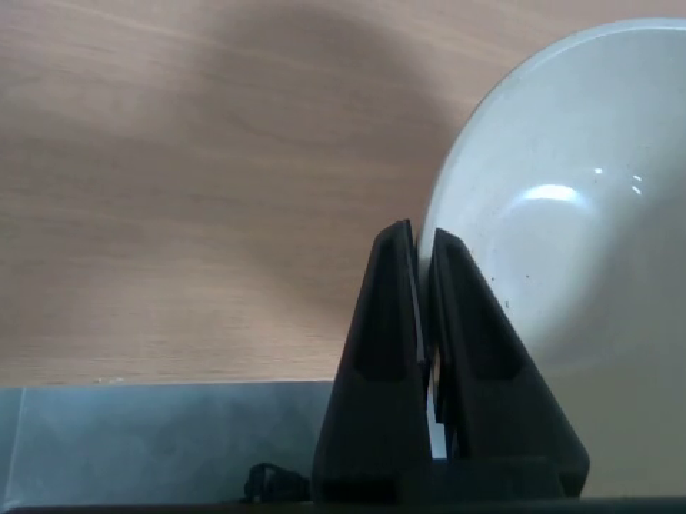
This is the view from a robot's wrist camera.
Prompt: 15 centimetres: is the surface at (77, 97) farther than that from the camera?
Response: yes

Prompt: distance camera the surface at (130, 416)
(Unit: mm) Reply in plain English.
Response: In this image, the depth of the surface at (130, 416) is roughly 841 millimetres.

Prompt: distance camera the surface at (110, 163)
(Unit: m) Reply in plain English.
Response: The surface at (110, 163) has a depth from the camera of 0.186 metres.

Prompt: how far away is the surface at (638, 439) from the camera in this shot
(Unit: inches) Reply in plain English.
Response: From the lens, the surface at (638, 439) is about 6.3 inches away.

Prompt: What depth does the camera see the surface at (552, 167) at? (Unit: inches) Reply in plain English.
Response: The surface at (552, 167) has a depth from the camera of 6.9 inches.

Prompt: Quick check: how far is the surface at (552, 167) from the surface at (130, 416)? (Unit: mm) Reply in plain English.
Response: As the crow flies, the surface at (552, 167) to the surface at (130, 416) is 863 millimetres.

